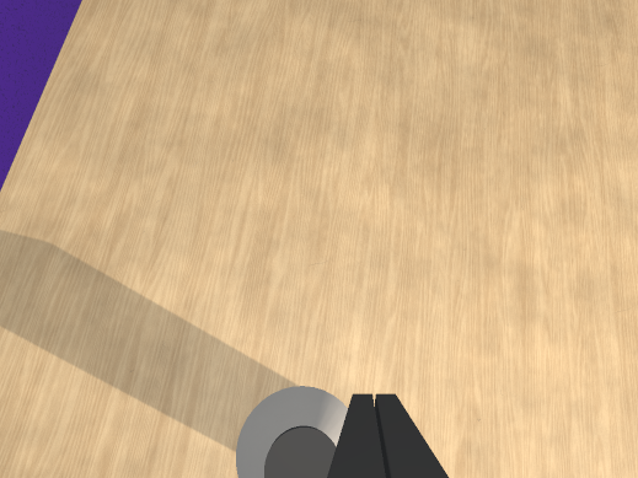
By how much does the camera's distance to the point at <407, 47> exceed its distance to the bottle near <290, 454>?
Answer:
Around 323 mm.
Out of the point at <514, 37> and the point at <242, 229>, which one is the farther away?
Answer:
The point at <514, 37>.
For the log: distance between the point at <514, 37> and the bottle near <290, 454>?
Answer:
Around 519 mm.
The point at <213, 100> or the point at <6, 349>, which one's closer?
Answer:
The point at <6, 349>.
Is distance camera to the point at <379, 344> smaller than 800 mm? Write 1 for yes and 0 for no.
Answer:
1
